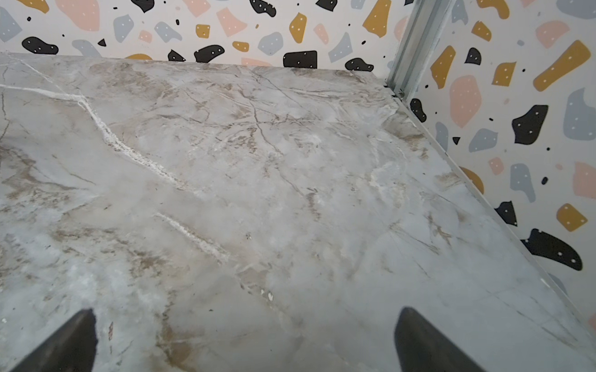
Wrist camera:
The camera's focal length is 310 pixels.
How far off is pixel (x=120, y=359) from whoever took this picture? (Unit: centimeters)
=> 16.8 cm
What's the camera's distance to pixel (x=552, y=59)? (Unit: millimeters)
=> 337 mm
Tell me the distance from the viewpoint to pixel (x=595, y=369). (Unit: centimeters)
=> 23.4 cm
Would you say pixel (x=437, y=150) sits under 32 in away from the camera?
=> yes
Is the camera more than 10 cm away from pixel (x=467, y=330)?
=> yes
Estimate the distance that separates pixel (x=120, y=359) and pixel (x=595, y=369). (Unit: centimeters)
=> 28.7 cm
